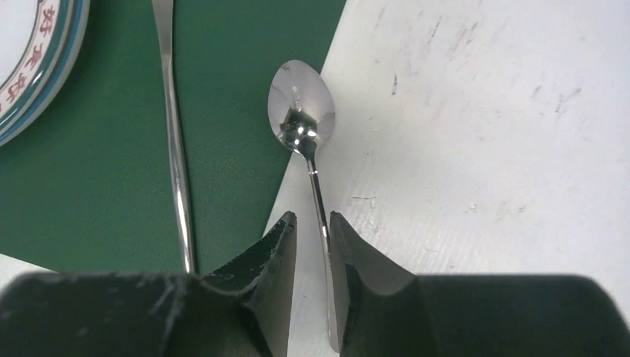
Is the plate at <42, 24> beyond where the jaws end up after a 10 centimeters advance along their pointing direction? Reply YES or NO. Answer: NO
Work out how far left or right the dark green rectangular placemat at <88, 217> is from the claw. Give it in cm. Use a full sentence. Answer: The left/right gap between the gripper fingers and the dark green rectangular placemat at <88, 217> measures 12.9 centimeters to the left.
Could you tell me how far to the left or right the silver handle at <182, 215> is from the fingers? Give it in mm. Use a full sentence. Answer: Relative to the jaws, the side-to-side position of the silver handle at <182, 215> is 74 millimeters to the left.
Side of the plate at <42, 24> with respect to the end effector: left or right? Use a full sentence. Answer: Compared with the jaws, the plate at <42, 24> is off to the left.
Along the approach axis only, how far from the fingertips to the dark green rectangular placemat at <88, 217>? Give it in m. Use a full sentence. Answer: Ignoring sideways offset, the dark green rectangular placemat at <88, 217> is ahead of the fingertips along the tool axis by 0.018 meters.
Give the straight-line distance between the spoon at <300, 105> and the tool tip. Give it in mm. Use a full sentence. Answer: From the fingertips, the distance to the spoon at <300, 105> comes to 66 millimeters.
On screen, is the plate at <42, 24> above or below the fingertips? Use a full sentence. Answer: In the 2D image, the plate at <42, 24> is above the fingertips.
